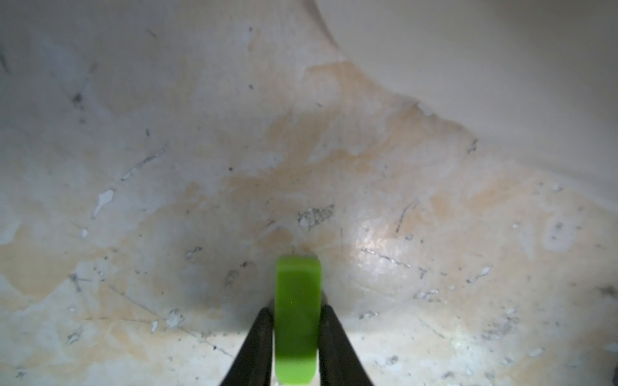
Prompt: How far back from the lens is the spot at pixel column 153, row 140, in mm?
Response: approx. 73 millimetres

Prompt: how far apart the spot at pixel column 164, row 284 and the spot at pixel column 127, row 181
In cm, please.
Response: approx. 4.1 centimetres

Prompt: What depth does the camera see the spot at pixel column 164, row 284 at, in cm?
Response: approx. 8.8 centimetres

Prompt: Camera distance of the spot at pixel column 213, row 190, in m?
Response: approx. 0.077 metres

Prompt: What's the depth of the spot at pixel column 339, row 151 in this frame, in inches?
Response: approx. 2.9 inches

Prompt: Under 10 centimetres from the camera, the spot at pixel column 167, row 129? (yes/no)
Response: yes

